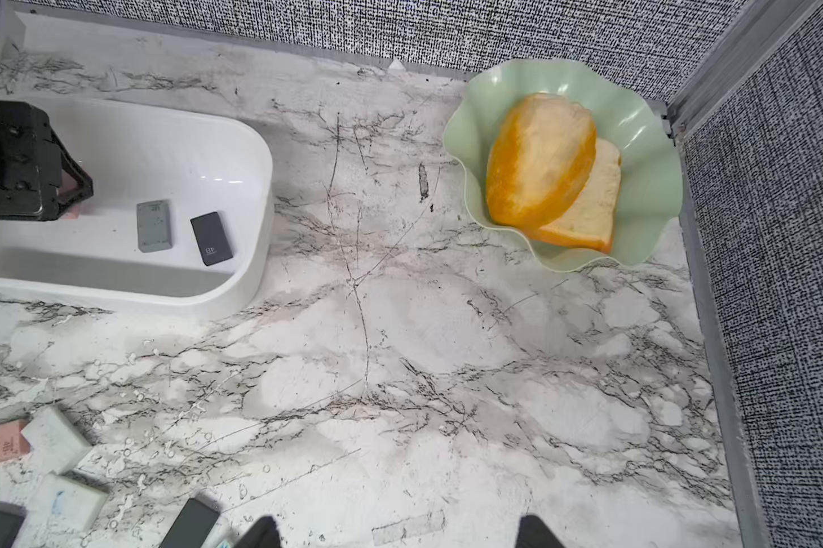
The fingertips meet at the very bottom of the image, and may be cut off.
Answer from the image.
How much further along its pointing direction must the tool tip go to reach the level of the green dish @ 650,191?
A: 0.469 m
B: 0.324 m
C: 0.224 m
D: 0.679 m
B
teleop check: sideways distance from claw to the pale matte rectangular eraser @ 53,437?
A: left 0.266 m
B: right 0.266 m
A
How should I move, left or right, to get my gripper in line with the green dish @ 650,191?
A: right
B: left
A
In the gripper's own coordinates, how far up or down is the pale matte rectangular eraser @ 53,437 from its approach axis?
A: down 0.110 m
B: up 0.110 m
A
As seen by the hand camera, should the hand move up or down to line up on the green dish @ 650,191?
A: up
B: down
A
